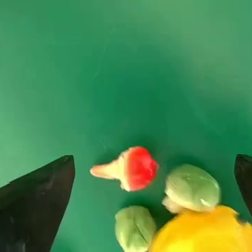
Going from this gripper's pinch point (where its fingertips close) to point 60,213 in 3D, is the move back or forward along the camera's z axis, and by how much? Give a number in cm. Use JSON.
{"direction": "back", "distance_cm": 1.9}

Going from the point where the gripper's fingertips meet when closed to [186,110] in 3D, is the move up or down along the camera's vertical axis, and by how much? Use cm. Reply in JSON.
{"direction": "up", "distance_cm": 2.7}

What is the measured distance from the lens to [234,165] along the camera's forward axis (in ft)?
0.40

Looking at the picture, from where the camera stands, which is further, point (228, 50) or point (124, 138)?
point (124, 138)

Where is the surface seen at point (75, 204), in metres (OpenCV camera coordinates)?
(-0.035, 0.055, 0.161)

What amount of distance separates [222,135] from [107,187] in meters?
0.08

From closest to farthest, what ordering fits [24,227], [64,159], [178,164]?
[24,227] < [64,159] < [178,164]

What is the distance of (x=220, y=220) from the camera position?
0.347ft

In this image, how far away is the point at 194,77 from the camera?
0.413 ft

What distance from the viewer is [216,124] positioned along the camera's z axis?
0.424ft

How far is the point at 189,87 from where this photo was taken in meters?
0.13

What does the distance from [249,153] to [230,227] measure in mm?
47

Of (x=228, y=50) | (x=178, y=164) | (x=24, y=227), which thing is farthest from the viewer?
(x=178, y=164)

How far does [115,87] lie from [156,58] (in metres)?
0.03

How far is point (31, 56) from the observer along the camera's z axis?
0.14m

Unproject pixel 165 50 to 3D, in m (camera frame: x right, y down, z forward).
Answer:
(0.022, -0.042, 0.126)

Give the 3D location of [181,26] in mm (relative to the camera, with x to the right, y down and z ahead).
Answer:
(30, -54, 121)

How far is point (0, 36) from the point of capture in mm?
144

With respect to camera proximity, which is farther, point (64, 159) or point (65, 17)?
point (65, 17)

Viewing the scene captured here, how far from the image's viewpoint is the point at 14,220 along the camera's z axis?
0.207 ft

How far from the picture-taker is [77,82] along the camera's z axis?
14.0 cm

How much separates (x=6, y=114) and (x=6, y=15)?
62 millimetres

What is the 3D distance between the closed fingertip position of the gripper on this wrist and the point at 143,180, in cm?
2.3

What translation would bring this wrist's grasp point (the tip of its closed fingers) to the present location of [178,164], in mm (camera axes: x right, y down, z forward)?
(17, 5, 31)

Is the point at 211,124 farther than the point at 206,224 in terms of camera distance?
Yes

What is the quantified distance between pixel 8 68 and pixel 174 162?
0.12 meters

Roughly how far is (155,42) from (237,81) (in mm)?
50
